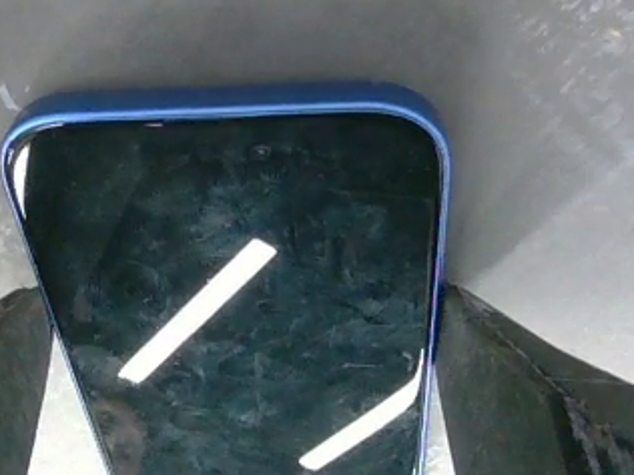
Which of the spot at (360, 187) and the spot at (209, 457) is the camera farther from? the spot at (209, 457)
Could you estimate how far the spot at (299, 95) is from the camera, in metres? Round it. 0.12 m
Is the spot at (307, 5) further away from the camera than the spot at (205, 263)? no
